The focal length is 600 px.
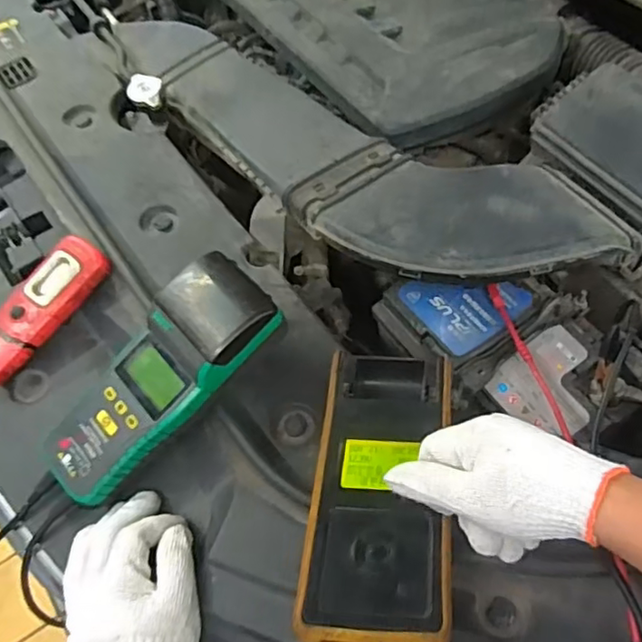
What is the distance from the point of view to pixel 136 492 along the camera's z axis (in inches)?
20.87

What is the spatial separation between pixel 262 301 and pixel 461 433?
0.692 ft

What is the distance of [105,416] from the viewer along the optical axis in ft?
1.745

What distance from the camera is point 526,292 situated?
0.641 m

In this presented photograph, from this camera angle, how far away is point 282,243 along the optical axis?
683 mm

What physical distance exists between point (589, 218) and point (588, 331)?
0.129 m

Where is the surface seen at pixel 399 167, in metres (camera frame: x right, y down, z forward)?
(0.090, -0.157, 0.657)

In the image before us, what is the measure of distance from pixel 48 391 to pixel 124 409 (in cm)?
13.9

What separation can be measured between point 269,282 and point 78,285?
0.605ft

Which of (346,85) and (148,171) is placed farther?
(346,85)

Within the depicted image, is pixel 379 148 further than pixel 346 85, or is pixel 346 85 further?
pixel 346 85

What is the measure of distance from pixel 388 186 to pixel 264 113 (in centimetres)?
24.7

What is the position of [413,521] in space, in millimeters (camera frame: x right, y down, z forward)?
(68, 144, 406)

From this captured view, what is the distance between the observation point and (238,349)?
507 mm

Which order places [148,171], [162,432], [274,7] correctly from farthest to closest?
[274,7] → [148,171] → [162,432]

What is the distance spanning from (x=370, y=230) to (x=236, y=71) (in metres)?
0.381

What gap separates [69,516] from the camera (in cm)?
53.7

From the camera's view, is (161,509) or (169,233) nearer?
(161,509)

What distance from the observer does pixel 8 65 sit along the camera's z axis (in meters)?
0.886

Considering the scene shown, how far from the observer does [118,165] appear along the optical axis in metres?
0.743

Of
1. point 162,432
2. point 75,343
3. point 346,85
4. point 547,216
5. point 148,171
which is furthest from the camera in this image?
point 346,85

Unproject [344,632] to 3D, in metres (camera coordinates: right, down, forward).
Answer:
(0.016, 0.196, 0.354)

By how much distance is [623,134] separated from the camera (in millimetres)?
616
